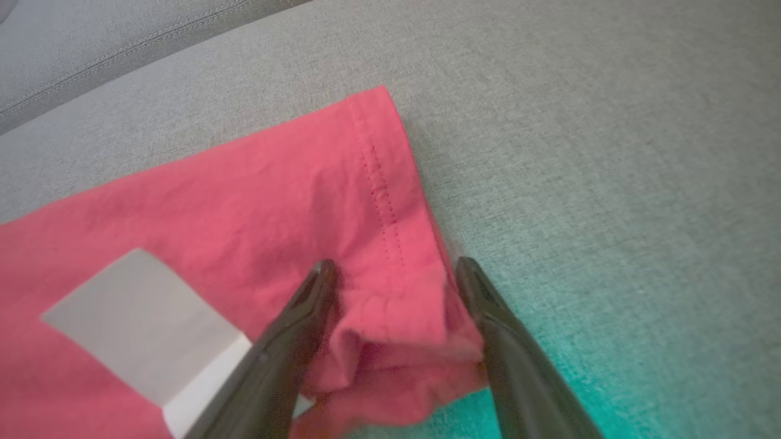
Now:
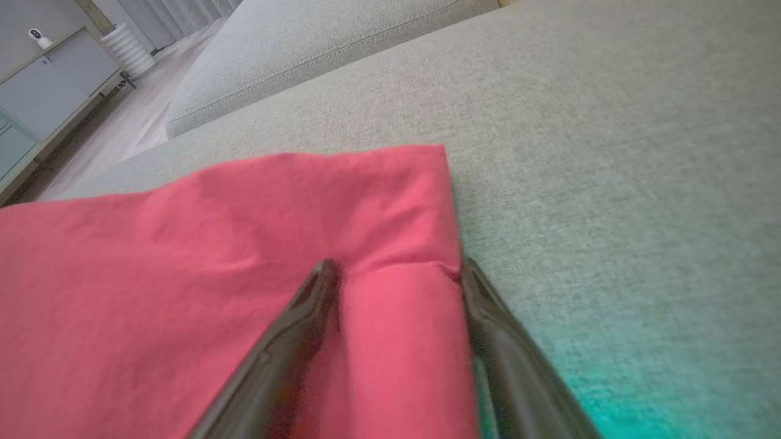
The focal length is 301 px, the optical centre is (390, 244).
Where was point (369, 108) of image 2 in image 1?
[80, 158]
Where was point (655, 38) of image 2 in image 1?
[317, 86]
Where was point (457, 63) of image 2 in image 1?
[170, 103]
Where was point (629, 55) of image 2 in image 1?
[288, 108]
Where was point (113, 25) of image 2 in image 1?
out of view
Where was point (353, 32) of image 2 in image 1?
[148, 27]
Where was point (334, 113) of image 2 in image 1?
[53, 161]
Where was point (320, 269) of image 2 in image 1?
moved
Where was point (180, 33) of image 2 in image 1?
out of view
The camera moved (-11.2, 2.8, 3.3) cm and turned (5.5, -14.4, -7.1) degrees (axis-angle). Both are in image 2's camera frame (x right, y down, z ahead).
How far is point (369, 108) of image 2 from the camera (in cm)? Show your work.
Same point in image 1: (80, 158)
Lens distortion: too large to triangulate
Depth by eye ~ 17.4 cm
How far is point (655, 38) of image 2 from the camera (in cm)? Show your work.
Same point in image 1: (317, 86)
Lens distortion: too large to triangulate
Depth by eye ~ 13.4 cm
